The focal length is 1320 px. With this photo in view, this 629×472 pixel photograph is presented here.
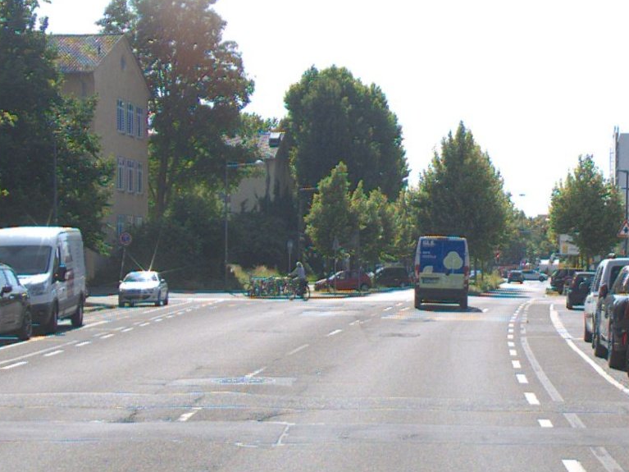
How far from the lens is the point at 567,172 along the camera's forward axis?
258 feet

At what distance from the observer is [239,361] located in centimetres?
2021

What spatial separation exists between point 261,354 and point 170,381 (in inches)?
201

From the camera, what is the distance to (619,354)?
21.0 metres

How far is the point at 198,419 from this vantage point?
12787 millimetres

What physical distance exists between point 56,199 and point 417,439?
3672 cm

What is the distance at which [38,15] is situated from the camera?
189 feet

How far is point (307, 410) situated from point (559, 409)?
266 cm

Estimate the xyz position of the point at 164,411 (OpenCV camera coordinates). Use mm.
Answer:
(-1509, 1690, 13555)

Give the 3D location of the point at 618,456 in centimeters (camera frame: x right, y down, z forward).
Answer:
(243, 169, 1042)

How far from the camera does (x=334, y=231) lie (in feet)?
263

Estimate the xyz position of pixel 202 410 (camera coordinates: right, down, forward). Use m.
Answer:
(-1.14, 1.69, 13.57)

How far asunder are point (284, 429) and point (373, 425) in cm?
87

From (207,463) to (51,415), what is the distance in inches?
143

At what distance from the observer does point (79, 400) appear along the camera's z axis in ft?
48.2

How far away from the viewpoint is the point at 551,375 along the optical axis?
18.2 m

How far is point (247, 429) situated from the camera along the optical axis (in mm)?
12047
